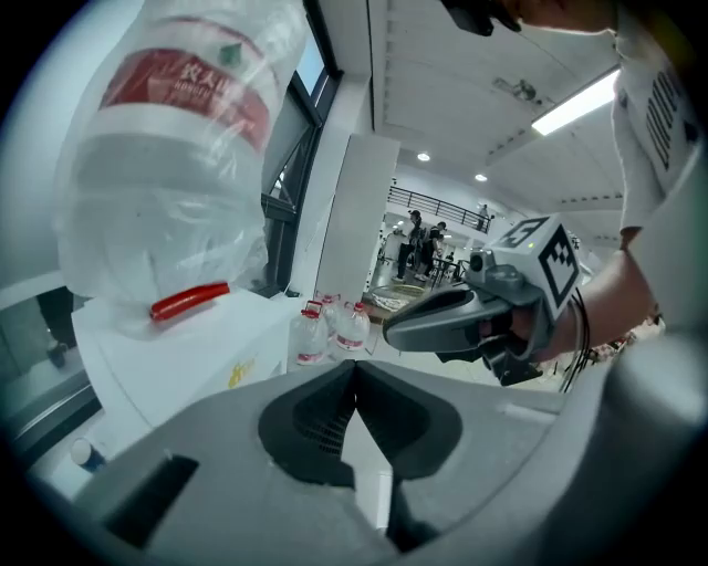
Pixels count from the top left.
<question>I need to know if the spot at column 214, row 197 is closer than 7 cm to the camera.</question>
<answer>no</answer>
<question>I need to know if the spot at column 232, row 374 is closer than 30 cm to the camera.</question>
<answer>yes</answer>
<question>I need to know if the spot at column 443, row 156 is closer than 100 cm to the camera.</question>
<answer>no</answer>
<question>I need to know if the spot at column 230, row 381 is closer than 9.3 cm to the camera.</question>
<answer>no</answer>
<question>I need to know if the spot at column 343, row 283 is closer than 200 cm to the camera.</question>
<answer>yes</answer>
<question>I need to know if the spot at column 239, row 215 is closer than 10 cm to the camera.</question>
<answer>no</answer>
